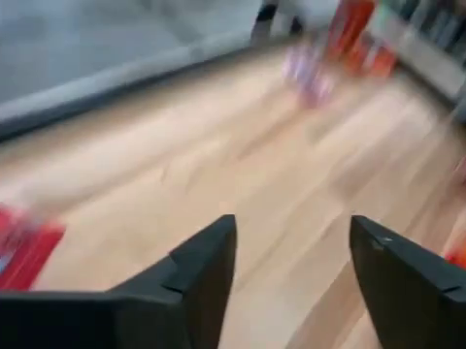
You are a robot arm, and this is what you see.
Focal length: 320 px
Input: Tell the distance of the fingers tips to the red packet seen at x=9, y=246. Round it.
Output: 27 centimeters
